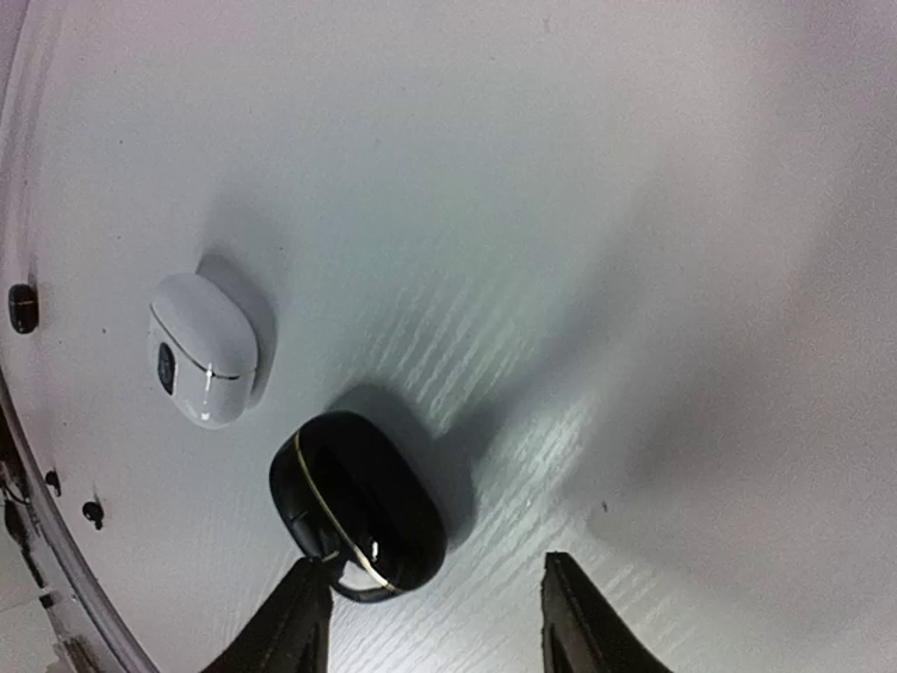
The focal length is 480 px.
Would pulling the small white case located at (203, 347) to the right bring it closer to the centre of the photo?
yes
After spinning the image half a turn, is the small white case located at (203, 347) on the right-hand side?
yes
